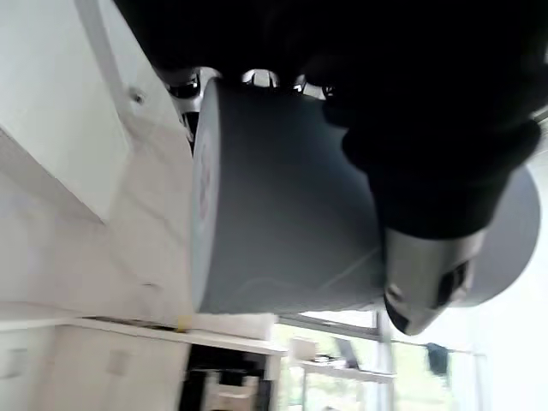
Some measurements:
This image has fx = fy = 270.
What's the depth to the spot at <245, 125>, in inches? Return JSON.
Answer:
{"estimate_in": 2.8}
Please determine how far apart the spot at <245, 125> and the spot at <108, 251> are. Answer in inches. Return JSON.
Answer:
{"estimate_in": 66.4}
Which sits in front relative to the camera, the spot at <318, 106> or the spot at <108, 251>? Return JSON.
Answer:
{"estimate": "spot at <318, 106>"}
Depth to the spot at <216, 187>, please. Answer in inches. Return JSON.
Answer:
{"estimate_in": 2.7}
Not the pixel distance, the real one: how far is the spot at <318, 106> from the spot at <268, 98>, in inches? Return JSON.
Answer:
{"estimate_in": 0.6}
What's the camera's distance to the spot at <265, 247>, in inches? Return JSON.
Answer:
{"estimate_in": 2.8}
